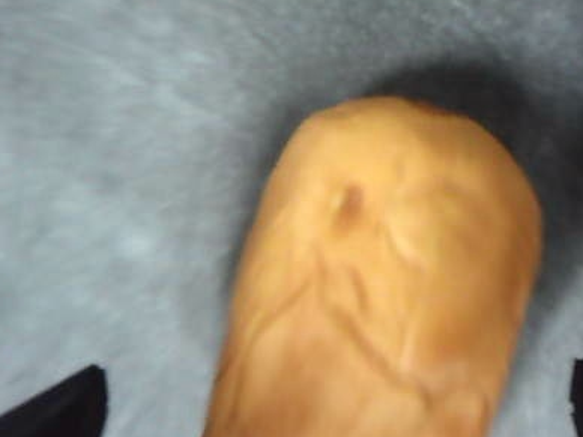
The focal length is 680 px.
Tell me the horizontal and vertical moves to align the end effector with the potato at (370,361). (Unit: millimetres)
The move is 4 millimeters to the right and 19 millimeters up.
